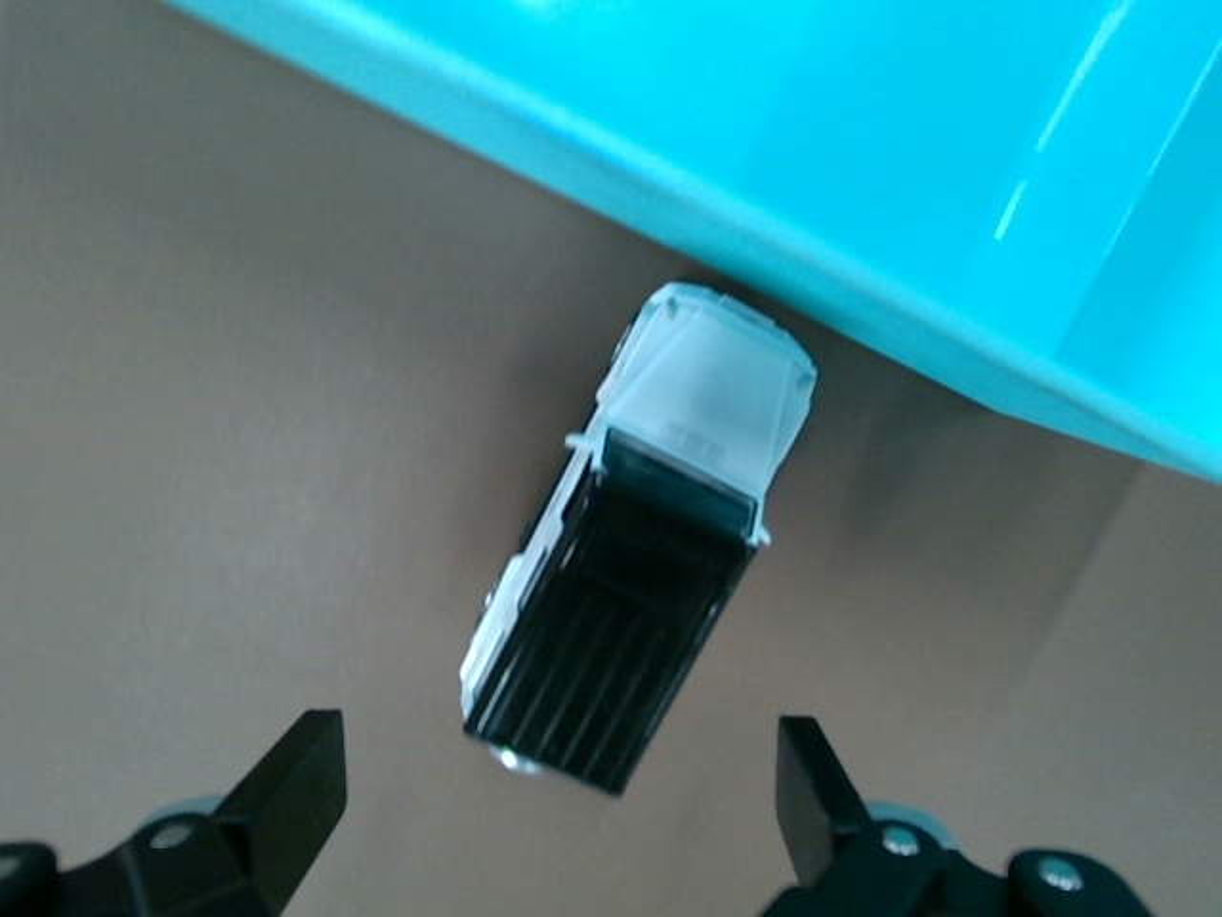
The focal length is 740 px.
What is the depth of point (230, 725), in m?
0.218
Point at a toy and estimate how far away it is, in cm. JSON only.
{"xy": [640, 545], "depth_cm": 17.1}
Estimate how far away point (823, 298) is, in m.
0.158
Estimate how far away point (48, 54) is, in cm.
18.6
